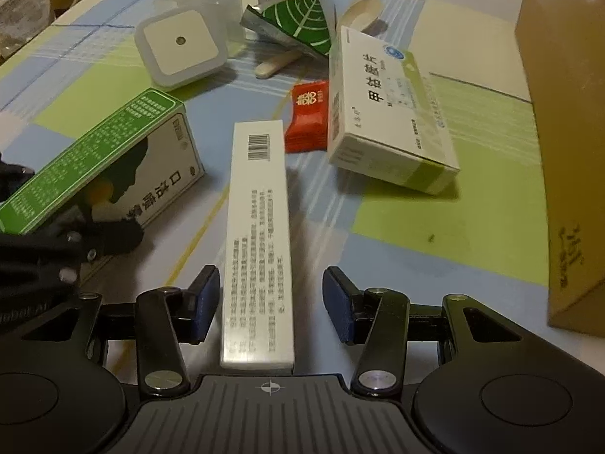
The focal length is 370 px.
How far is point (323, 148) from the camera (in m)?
0.228
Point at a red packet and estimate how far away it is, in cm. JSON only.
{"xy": [310, 115], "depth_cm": 22.6}
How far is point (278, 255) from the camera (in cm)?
12.6
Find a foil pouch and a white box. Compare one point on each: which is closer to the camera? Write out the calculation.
Foil pouch: at (295, 14), depth ≈ 26.9 cm
White box: at (258, 239), depth ≈ 13.0 cm
Comparison: 13.0 < 26.9
Answer: white box
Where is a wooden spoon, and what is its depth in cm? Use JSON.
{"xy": [361, 12], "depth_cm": 31.7}
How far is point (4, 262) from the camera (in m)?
0.102
